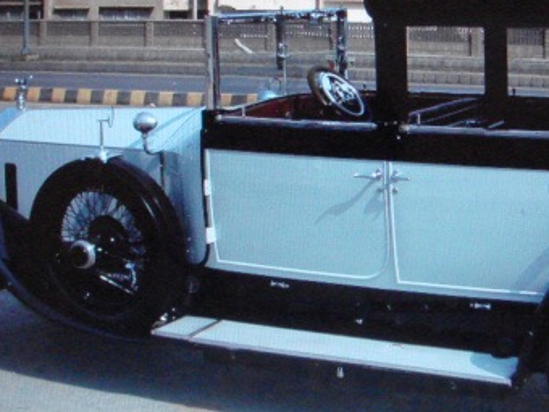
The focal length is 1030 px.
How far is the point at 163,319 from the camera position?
464 centimetres

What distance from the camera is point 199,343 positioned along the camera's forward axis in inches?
172

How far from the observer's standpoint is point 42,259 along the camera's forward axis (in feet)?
15.9

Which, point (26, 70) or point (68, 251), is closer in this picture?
point (68, 251)

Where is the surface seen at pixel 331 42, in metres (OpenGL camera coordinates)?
(0.29, 0.84, -5.29)

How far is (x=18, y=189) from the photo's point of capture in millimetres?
5448

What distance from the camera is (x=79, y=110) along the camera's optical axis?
535cm

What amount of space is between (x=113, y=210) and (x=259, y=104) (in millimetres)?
869

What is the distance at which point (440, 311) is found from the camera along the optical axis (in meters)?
4.23

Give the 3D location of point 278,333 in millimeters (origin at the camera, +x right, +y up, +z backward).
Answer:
(19, -544, -4448)

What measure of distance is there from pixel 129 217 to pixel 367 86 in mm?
1579

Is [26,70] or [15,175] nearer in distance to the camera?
[15,175]

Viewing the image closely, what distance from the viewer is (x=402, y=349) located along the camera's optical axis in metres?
4.16

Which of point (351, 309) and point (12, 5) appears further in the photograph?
point (12, 5)

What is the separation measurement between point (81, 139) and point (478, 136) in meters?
2.13

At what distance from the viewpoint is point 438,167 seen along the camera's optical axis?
4100 millimetres

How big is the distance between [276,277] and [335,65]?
4.37 ft

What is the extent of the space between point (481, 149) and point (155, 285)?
1560 mm

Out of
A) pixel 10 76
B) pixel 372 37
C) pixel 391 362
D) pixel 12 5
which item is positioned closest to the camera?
pixel 391 362

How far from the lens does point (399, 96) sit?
4207 millimetres

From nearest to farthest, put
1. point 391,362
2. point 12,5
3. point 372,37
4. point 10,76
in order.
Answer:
point 391,362 → point 372,37 → point 10,76 → point 12,5

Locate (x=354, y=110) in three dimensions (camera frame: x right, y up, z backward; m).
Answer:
(0.37, 0.45, -4.81)

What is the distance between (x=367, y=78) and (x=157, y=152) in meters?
2.06
